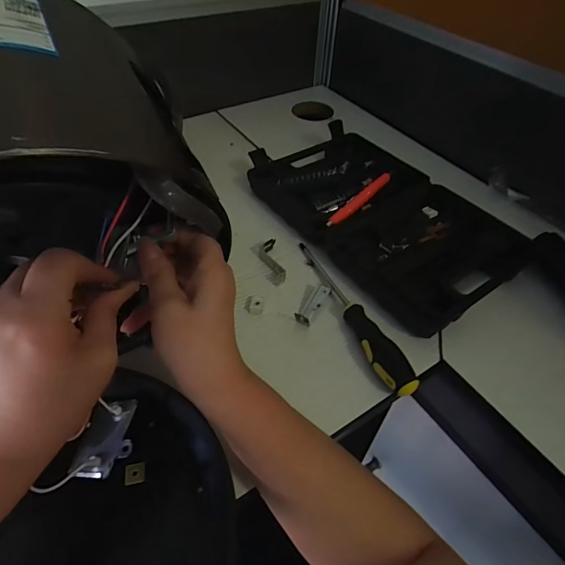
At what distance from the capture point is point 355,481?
0.290 metres

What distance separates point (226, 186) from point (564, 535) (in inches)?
21.96

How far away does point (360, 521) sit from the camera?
273 mm

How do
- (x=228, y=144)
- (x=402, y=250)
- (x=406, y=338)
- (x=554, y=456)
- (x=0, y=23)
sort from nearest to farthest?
1. (x=0, y=23)
2. (x=554, y=456)
3. (x=406, y=338)
4. (x=402, y=250)
5. (x=228, y=144)

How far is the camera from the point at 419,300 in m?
0.418

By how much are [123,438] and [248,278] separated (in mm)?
219

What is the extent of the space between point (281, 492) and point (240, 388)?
0.078 m

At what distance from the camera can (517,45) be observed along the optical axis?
1.914ft

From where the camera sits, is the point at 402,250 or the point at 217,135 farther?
the point at 217,135

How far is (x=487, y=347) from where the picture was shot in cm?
43.0

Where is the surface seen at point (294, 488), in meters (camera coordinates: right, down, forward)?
(0.008, 0.135, 0.259)

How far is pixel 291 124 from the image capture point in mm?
746

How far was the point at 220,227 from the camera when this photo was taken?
0.951ft

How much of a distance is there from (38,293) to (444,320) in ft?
1.163

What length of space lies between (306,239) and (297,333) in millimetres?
134

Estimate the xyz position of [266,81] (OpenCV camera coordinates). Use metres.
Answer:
(-0.030, -0.378, 0.742)

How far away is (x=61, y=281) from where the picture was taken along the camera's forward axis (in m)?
0.196

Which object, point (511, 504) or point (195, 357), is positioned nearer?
point (195, 357)

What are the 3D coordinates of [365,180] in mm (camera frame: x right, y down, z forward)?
(122, -151, 581)

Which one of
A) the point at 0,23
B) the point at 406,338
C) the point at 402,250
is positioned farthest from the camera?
the point at 402,250

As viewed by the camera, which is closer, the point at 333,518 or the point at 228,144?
the point at 333,518

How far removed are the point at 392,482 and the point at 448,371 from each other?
38.1 centimetres

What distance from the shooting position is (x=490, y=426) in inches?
15.09
